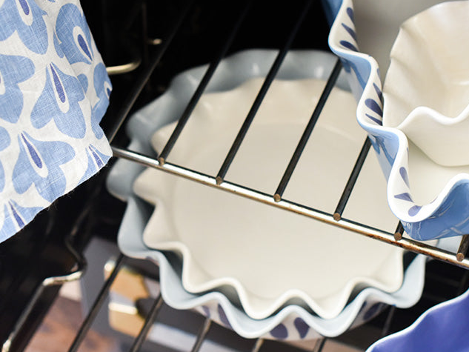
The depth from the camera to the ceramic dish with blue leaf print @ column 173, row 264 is 108.7 cm.
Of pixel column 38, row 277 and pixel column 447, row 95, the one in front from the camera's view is pixel column 447, row 95.
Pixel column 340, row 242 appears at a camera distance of 110.9 cm.
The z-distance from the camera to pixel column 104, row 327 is 124.8 cm.
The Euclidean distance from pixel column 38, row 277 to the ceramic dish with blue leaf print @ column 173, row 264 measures 13.4 cm.
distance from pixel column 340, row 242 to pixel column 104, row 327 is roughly 28.3 cm
